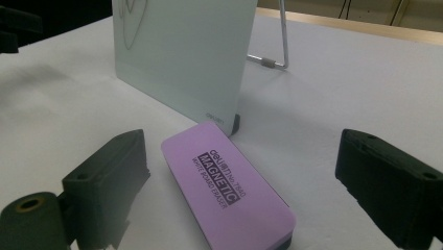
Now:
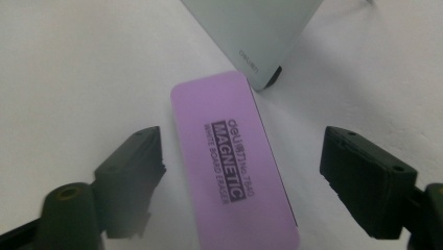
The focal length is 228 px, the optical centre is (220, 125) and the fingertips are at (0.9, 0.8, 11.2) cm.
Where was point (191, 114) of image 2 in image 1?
[180, 155]
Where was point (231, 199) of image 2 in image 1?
[228, 203]
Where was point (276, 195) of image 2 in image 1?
[263, 189]
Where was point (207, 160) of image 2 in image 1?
[201, 182]
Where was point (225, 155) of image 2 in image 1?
[214, 174]
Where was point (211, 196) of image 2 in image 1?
[211, 206]
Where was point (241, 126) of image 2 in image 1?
[221, 152]
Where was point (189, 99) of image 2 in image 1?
[176, 146]
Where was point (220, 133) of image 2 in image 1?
[206, 161]
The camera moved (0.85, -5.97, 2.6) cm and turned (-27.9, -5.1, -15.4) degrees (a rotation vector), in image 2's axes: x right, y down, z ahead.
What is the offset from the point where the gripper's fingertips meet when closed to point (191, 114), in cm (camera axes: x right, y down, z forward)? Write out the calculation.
Same point in image 1: (180, 155)
Lens distortion: small
Corrected for the turn = (180, 155) rotated by (27.9, 5.1, 15.4) degrees = (208, 32)
Shift in y = 32 - 114 = -82 px
Pixels from centre = 32 - 125 = -93 px
Depth = (focal length × move down - pixels from centre × move ahead) / shift = (228 × (-5.97) - (-93) × 2.6) / (-82) = (-1361.16 - (-241.8)) / (-82) = -1119.36 / (-82) = 13.7 cm
Right of the camera = (x - centre x) × depth / focal length = (191 - 220) × 13.7 / 228 = -1.7 cm
Down from the camera = (y - centre y) × depth / focal length = (114 - 125) × 13.7 / 228 = -0.7 cm
From the fingertips = (right, down, depth) - fingertips = (-1.7, -0.7, 13.7) - (0.9, 0.8, 11.2) = (-2.6, -1.5, 2.5) cm
Between the fingers? no
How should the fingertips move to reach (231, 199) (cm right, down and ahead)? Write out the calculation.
Same point in image 1: (228, 203)
Lens distortion: small
Corrected for the turn = (228, 203) rotated by (27.9, 5.1, 15.4) degrees = (242, 92)
Shift in y = 92 - 199 = -107 px
Pixels from centre = 92 - 125 = -33 px
Depth = (focal length × move down - pixels from centre × move ahead) / shift = (228 × (-5.97) - (-33) × 2.6) / (-107) = (-1361.16 - (-85.8)) / (-107) = -1275.36 / (-107) = 11.9 cm
Right of the camera = (x - centre x) × depth / focal length = (231 - 220) × 11.9 / 228 = 0.6 cm
Down from the camera = (y - centre y) × depth / focal length = (199 - 125) × 11.9 / 228 = 3.9 cm
From the fingertips = (right, down, depth) - fingertips = (0.6, 3.9, 11.9) - (0.9, 0.8, 11.2) = (-0.3, 3.1, 0.7) cm
Between the fingers? no
